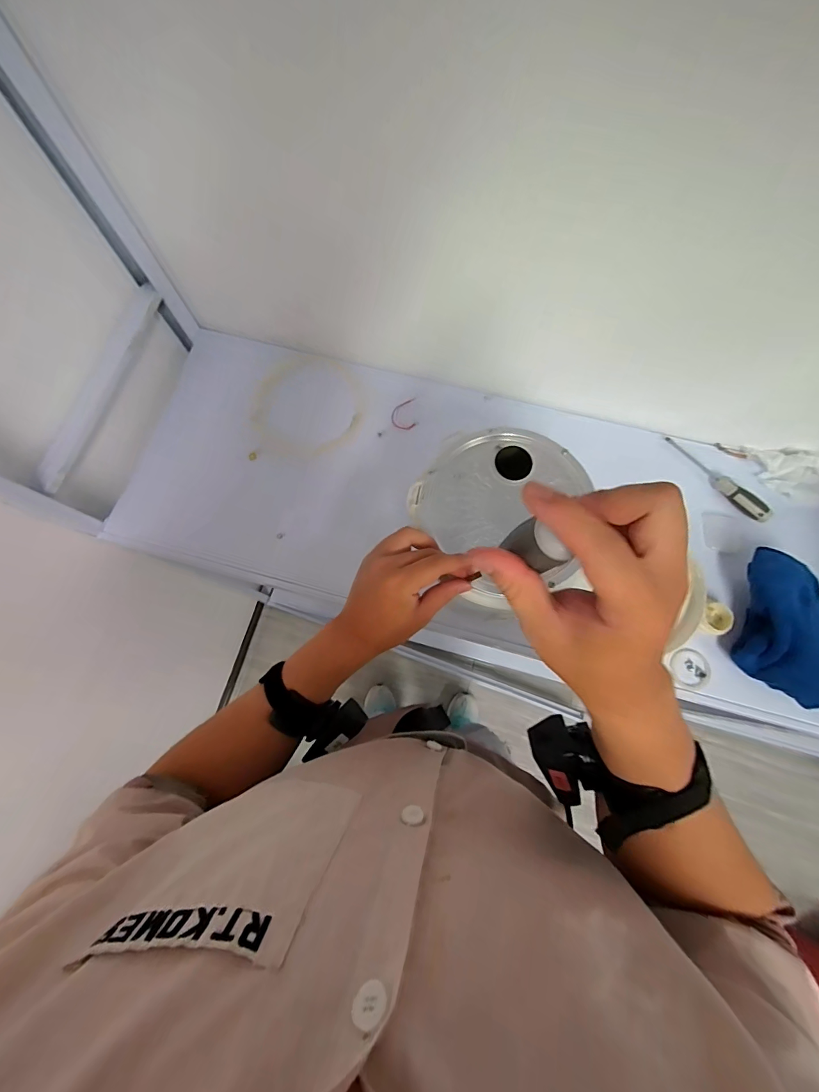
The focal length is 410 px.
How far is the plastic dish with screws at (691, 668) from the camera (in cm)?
57.4
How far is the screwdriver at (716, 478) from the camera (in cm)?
63.9
